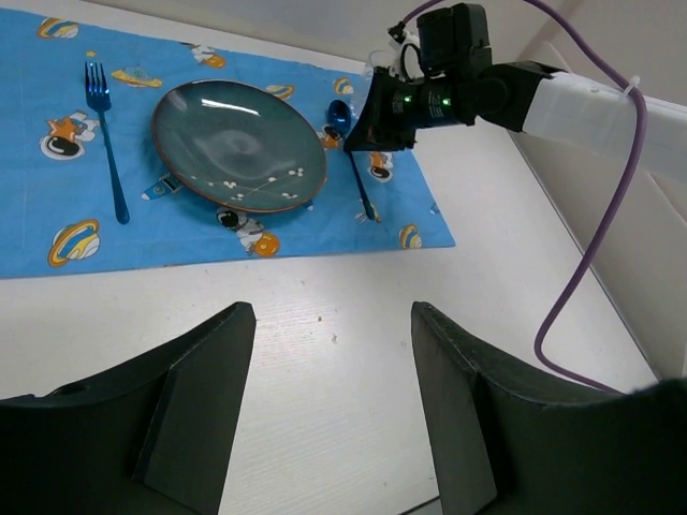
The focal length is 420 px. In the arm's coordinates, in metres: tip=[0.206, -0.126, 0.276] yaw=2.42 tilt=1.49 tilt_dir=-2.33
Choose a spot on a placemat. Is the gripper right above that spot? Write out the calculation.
Placemat: pixel (60, 227)
Where the gripper would land: (208, 445)
Gap right in the picture ≈ -0.169 m
Gap up in the picture ≈ 0.177 m
Picture right, in the arm's axes = (cos(yaw), sin(yaw)) = (cos(2.42), sin(2.42)) = (-0.751, 0.661)
Picture up, in the arm's axes = (-sin(yaw), cos(yaw)) = (-0.661, -0.751)
Move = gap right * picture right + gap up * picture up = -0.169 * (-0.751, 0.661) + 0.177 * (-0.661, -0.751) = (0.010, -0.245) m
Goal = tip + move = (0.206, -0.126) + (0.010, -0.245) = (0.216, -0.371) m
Distance to move = sqrt(0.010^2 + (-0.245)^2) = 0.245 m
Lined up (within 0.02 m)? 0.245 >= 0.02, so no
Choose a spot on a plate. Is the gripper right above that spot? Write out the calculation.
Plate: pixel (230, 140)
Where the gripper would land: (208, 445)
Gap right in the picture ≈ -0.038 m (measured parallel to the ground, though from here the point appears right of the landing spot)
Gap up in the picture ≈ 0.355 m
Picture right, in the arm's axes = (cos(yaw), sin(yaw)) = (cos(2.42), sin(2.42)) = (-0.751, 0.661)
Picture up, in the arm's axes = (-sin(yaw), cos(yaw)) = (-0.661, -0.751)
Move = gap right * picture right + gap up * picture up = -0.038 * (-0.751, 0.661) + 0.355 * (-0.661, -0.751) = (-0.206, -0.292) m
Goal = tip + move = (0.206, -0.126) + (-0.206, -0.292) = (0.000, -0.418) m
Distance to move = sqrt((-0.206)^2 + (-0.292)^2) = 0.357 m
Lined up (within 0.02 m)? 0.357 >= 0.02, so no
